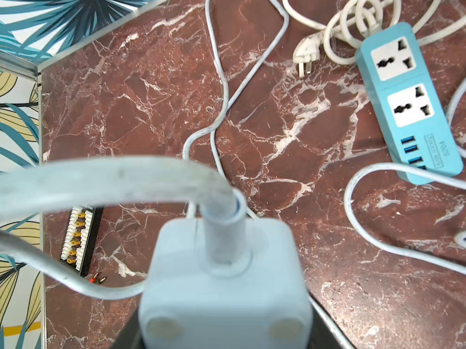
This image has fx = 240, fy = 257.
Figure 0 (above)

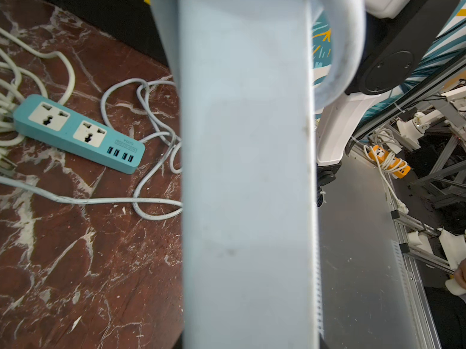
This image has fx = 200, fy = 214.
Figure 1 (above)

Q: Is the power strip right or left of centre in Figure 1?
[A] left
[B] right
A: A
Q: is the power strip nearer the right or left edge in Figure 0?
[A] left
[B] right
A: B
